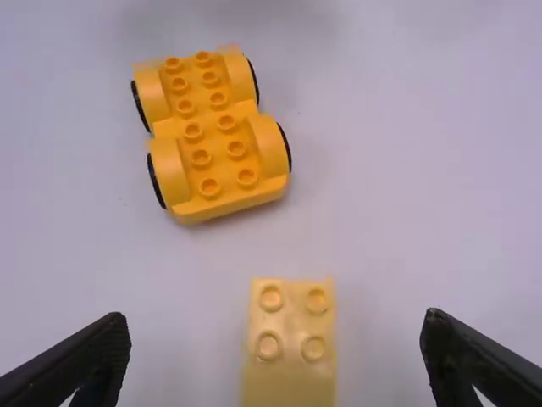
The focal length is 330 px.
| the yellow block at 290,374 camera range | 0.108 m |
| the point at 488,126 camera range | 0.193 m |
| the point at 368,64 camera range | 0.216 m |
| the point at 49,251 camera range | 0.148 m |
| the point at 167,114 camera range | 0.157 m |
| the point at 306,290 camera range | 0.121 m |
